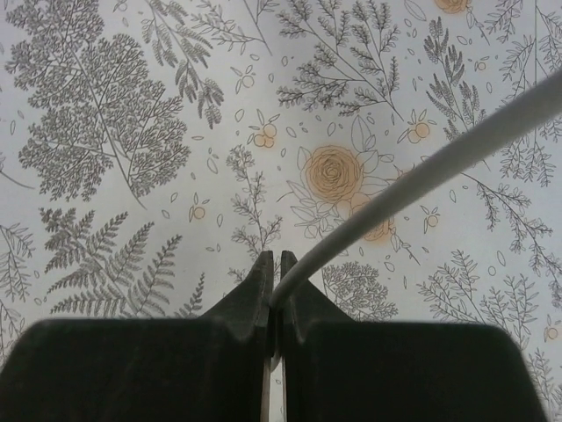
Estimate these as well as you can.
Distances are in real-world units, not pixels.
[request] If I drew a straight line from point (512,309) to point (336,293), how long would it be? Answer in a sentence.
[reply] Taking depth into account, point (512,309) and point (336,293) are 0.126 meters apart.
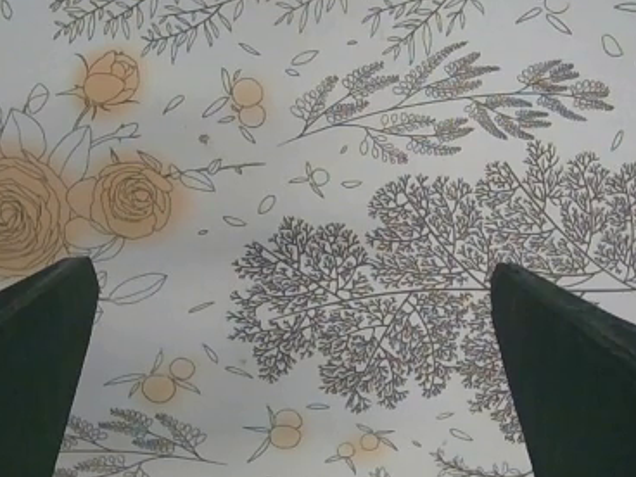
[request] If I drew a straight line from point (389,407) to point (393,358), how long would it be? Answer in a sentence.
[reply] Taking depth into account, point (389,407) and point (393,358) are 0.018 meters apart.
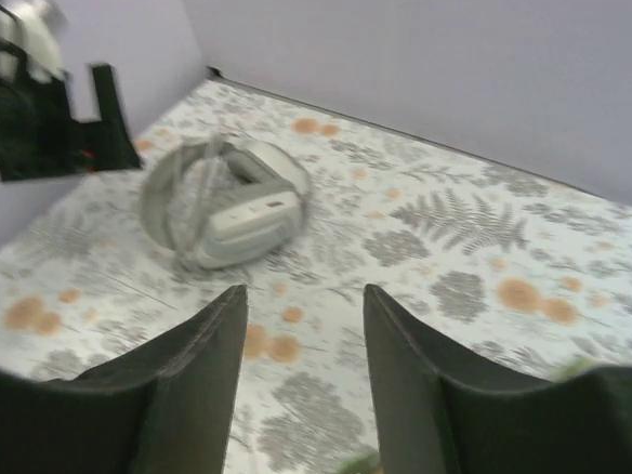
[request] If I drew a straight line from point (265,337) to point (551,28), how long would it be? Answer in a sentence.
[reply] Taking depth into account, point (265,337) and point (551,28) are 0.442 meters apart.
